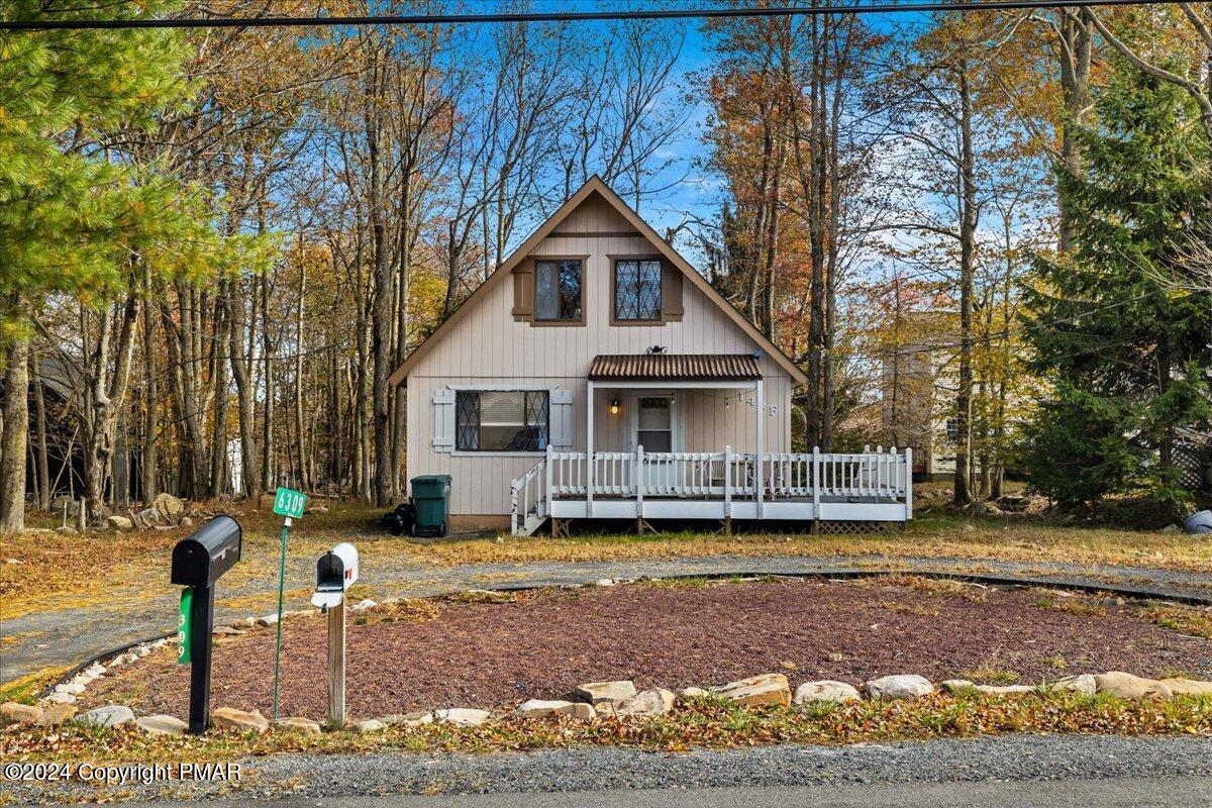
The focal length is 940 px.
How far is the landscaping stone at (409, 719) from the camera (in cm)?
546.1
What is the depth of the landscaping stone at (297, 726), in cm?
521.9
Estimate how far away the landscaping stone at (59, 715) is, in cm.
546.1
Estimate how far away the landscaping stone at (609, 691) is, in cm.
573.0
